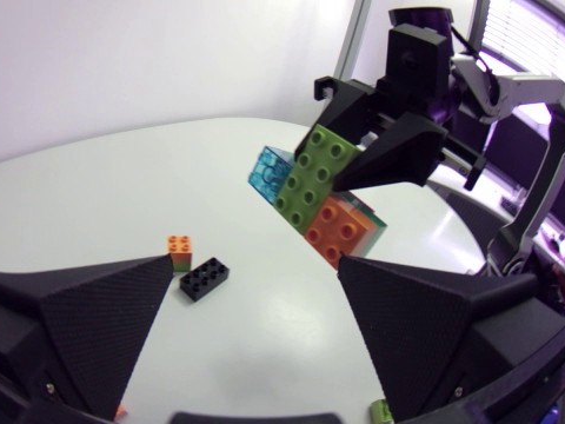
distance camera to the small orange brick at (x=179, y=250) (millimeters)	321
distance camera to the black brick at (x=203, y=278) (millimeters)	319
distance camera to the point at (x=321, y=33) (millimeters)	1048
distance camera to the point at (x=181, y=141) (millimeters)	648
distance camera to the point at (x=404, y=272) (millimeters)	70
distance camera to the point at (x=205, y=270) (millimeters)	332
